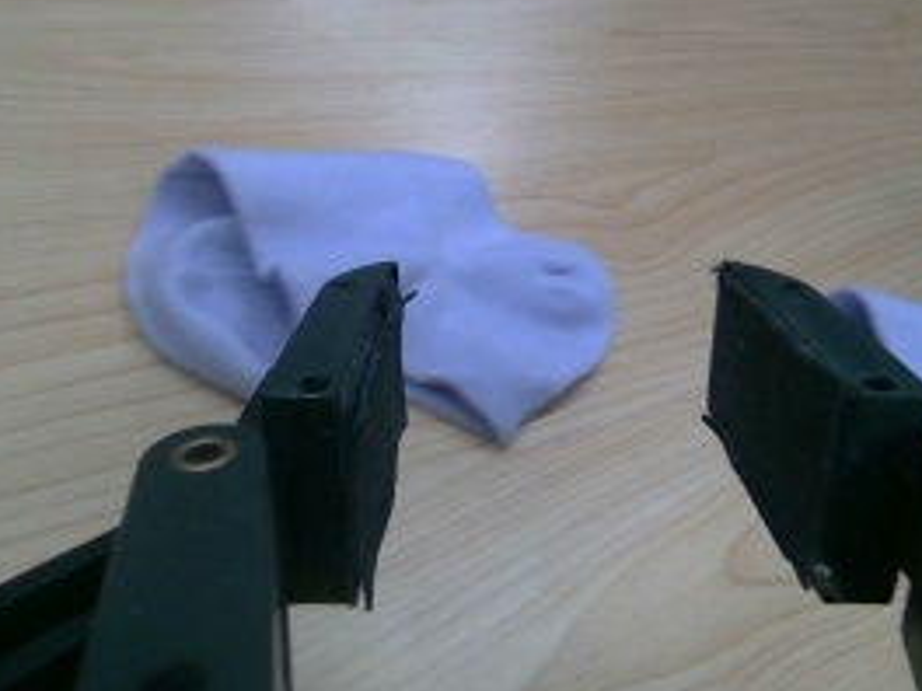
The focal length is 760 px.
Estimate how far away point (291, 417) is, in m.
0.071
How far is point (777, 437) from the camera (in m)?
0.084
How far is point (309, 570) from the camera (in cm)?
7.4
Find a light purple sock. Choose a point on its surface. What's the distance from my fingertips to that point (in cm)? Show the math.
Where the fingertips would meet: pixel (543, 329), depth ≈ 11.4 cm
Light purple sock: pixel (263, 218), depth ≈ 19.1 cm
Ahead = object depth − fingertip depth = 19.1 − 11.4 = 7.7 cm
Right of the fingertips ≈ -6.4 cm
Down from the fingertips ≈ -2.3 cm
Distance = √(ahead² + right² + down²) = √(7.7² + (-6.4)² + (-2.3)²) = 10.3 cm
